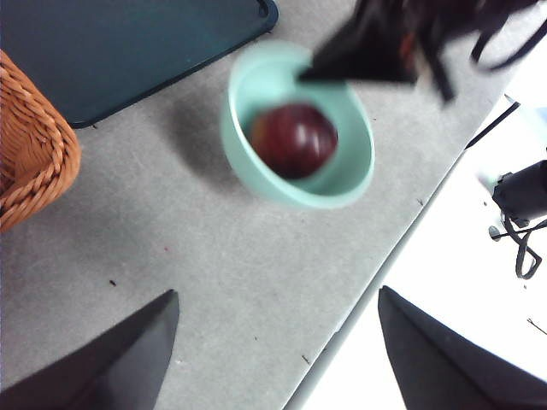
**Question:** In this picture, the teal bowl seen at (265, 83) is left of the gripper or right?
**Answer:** left

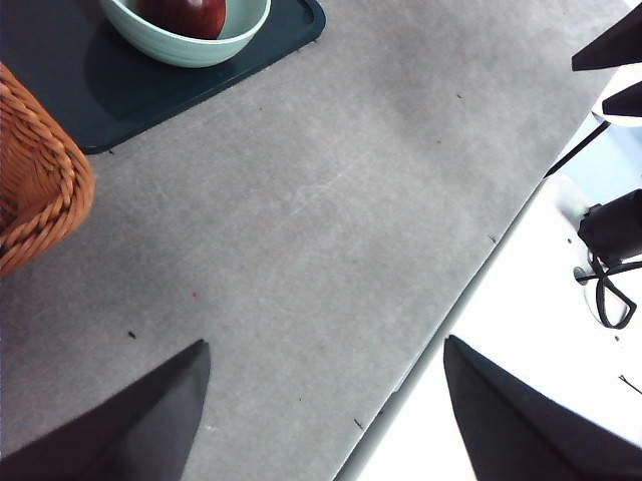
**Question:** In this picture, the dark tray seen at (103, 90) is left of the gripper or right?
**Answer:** left

